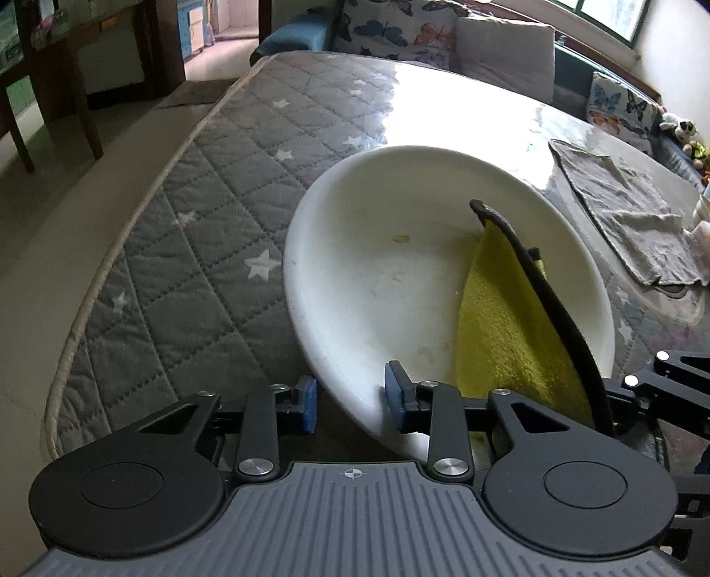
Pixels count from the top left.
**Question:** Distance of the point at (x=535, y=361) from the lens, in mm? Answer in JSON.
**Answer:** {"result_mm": 158}

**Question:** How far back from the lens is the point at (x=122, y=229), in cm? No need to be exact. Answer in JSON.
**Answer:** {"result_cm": 23}

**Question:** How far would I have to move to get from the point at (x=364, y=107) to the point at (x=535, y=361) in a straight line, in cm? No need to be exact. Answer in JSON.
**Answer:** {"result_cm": 36}

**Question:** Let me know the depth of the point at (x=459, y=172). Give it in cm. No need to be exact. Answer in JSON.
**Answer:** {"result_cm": 23}

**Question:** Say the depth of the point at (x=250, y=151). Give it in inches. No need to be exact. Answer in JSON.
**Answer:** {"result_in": 12}

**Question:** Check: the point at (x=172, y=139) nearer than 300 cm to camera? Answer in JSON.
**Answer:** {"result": true}

